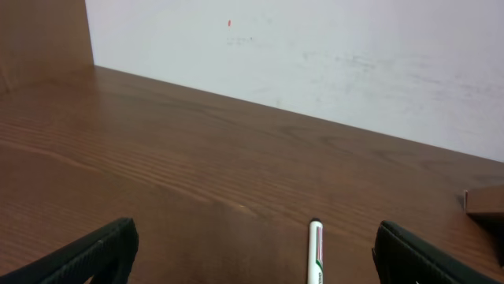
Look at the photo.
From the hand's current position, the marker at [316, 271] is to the right.
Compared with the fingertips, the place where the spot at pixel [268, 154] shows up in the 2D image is higher.
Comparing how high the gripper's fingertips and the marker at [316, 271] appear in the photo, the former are higher.
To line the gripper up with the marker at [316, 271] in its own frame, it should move 63 mm right and 156 mm down.
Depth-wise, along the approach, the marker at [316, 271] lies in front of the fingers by 101 mm.
